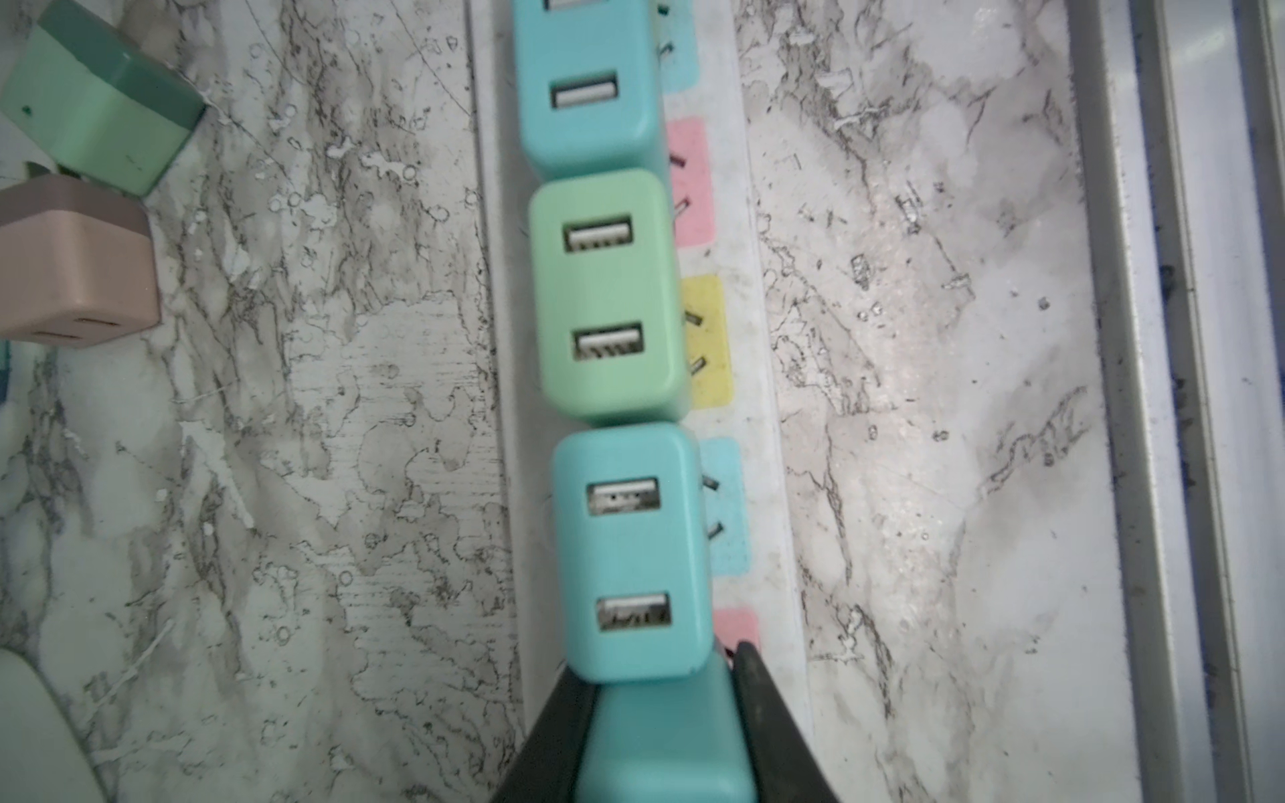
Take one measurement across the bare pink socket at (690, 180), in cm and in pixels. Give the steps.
Actual size ≈ 3.5 cm
Opposite edges: (686, 117), (696, 245)
Apparent size = √((696 - 686)² + (245 - 117)²) = 128 px
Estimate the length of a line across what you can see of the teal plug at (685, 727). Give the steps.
Actual size ≈ 2.3 cm
Opposite edges: (590, 727), (741, 727)
Apparent size = 741 - 590 = 151 px
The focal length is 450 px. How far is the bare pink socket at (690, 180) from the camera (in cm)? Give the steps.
Distance from the camera = focal length × actual size / apparent size = 450 × 3.5 / 128 = 12.3 cm
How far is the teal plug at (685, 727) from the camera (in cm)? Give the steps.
Distance from the camera = focal length × actual size / apparent size = 450 × 2.3 / 151 = 6.9 cm
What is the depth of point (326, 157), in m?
0.171
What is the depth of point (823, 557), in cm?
14.6
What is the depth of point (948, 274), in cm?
14.6
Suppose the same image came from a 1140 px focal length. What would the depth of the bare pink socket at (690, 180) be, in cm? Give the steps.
Distance from the camera = focal length × actual size / apparent size = 1140 × 3.5 / 128 = 31.2 cm
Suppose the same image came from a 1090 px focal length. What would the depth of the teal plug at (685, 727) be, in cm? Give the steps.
Distance from the camera = focal length × actual size / apparent size = 1090 × 2.3 / 151 = 16.6 cm
